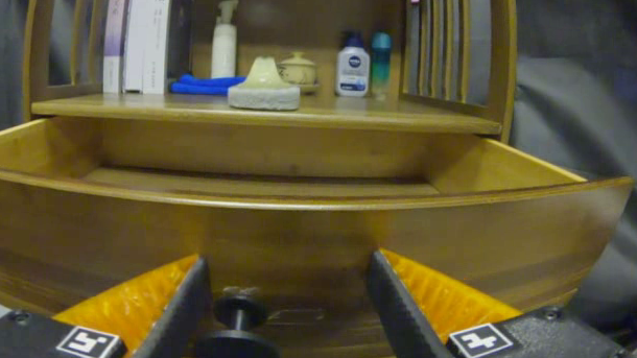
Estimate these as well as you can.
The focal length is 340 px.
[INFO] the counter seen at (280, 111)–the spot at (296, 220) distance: 197 millimeters
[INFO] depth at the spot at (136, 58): 422 millimeters
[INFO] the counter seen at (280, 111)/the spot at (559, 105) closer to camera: the counter seen at (280, 111)
